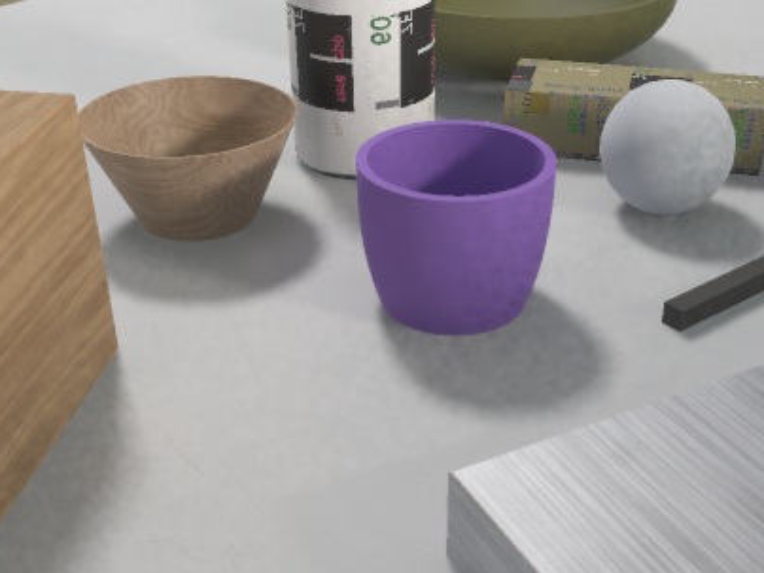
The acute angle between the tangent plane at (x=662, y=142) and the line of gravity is 26 deg.
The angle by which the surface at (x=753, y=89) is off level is 0 deg.
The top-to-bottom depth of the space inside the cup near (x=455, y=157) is 55 mm.
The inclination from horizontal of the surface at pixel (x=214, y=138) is 66 deg.
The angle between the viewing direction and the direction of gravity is 60 deg.
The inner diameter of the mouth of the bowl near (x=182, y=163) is 98 mm.
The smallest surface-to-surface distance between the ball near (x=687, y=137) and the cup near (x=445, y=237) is 64 mm.
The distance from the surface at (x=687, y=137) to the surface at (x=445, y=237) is 147 mm.
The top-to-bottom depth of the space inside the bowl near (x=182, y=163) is 49 mm.
